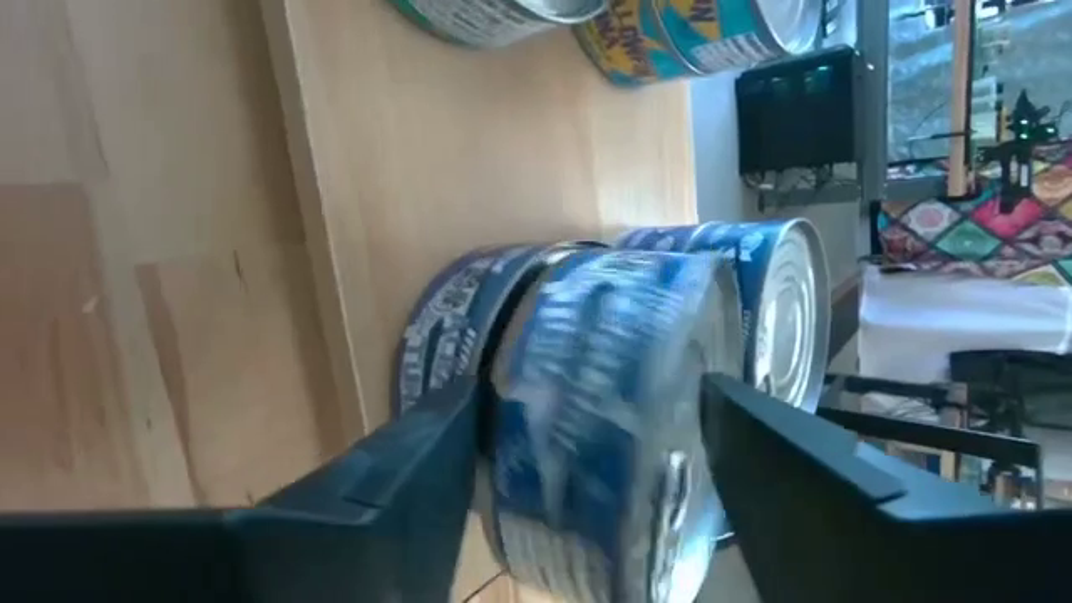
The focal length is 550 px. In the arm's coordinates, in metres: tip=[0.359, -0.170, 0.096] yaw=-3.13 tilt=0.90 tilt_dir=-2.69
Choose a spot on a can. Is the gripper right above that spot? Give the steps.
Can: at (605, 501)
Going straight down, the gripper lands at: (598, 395)
Offset right in the picture ≈ -0.008 m
Offset up in the picture ≈ -0.017 m
Picture right, in the arm's axes = (cos(yaw), sin(yaw)) = (cos(-3.13), sin(-3.13)) = (-1.000, -0.012)
Picture up, in the arm's axes = (-sin(yaw), cos(yaw)) = (0.012, -1.000)
Move = offset right × picture right + offset up × picture up = -0.008 × (-1.000, -0.012) + (-0.017) × (0.012, -1.000) = (0.008, 0.017) m
New position = tip + move = (0.359, -0.170) + (0.008, 0.017) = (0.367, -0.153) m
Length of the move = √(0.008² + 0.017²) = 0.019 m
Lined up (within 0.02 m)? 0.019 < 0.02, so yes
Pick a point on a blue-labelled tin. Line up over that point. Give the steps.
Blue-labelled tin: at (459, 309)
Going straight down, the gripper lands at: (598, 395)
Offset right in the picture ≈ -0.002 m
Offset up in the picture ≈ 0.017 m
Picture right, in the arm's axes = (cos(yaw), sin(yaw)) = (cos(-3.13), sin(-3.13)) = (-1.000, -0.012)
Picture up, in the arm's axes = (-sin(yaw), cos(yaw)) = (0.012, -1.000)
Move = offset right × picture right + offset up × picture up = -0.002 × (-1.000, -0.012) + 0.017 × (0.012, -1.000) = (0.002, -0.017) m
New position = tip + move = (0.359, -0.170) + (0.002, -0.017) = (0.361, -0.187) m
Length of the move = √(0.002² + (-0.017)²) = 0.017 m
Lined up already (within 0.02 m)? 0.017 < 0.02, so yes
